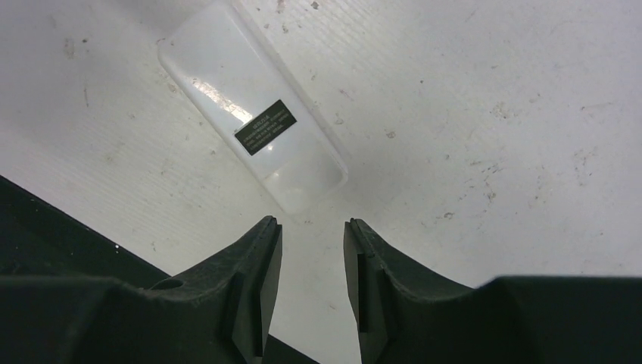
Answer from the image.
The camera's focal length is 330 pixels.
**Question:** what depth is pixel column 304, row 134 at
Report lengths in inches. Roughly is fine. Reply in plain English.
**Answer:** About 8 inches from the camera.

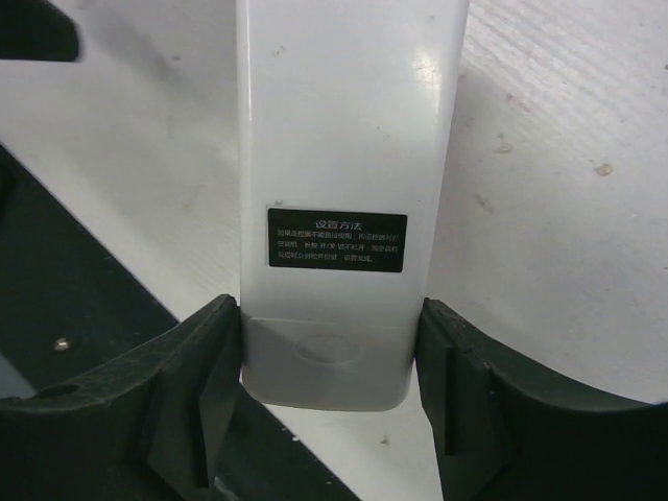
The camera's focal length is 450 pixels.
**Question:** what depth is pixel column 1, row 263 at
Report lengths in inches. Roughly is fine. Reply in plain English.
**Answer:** About 12 inches from the camera.

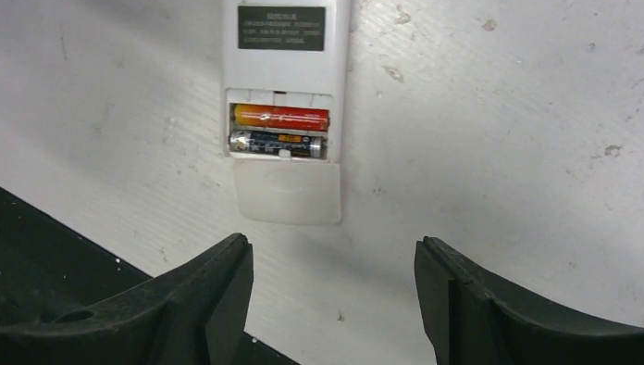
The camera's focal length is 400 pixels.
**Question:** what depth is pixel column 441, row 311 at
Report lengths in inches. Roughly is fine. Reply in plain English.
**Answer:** About 4 inches from the camera.

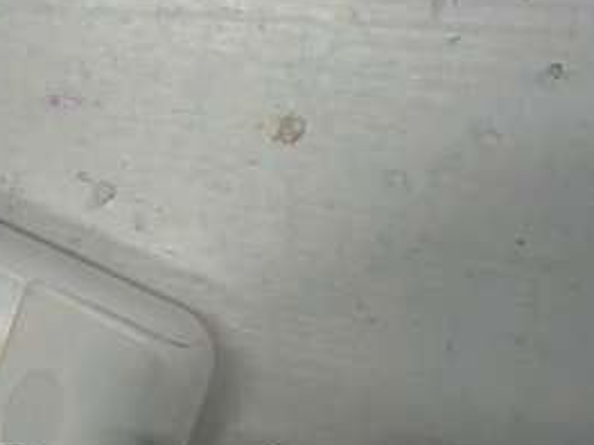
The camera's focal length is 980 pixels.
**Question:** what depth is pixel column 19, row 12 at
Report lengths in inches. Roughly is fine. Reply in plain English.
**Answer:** About 7 inches from the camera.

